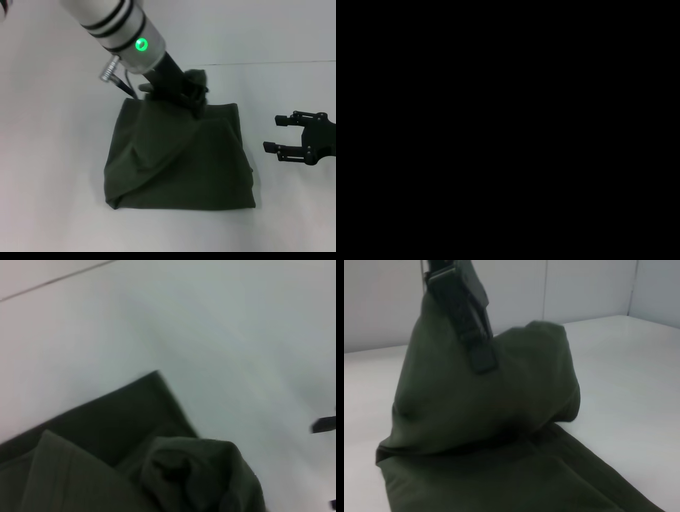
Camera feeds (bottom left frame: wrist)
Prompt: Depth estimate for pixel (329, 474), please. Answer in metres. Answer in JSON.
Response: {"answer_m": 0.406}

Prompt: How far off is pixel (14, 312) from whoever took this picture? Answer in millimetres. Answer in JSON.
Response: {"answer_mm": 367}

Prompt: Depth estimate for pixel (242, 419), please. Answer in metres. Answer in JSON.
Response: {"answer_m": 0.399}

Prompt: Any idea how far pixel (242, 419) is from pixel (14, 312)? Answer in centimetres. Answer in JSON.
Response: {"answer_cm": 25.7}

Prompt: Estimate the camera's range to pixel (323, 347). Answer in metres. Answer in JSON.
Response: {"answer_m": 0.484}

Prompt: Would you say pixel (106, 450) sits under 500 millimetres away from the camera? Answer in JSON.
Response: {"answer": true}

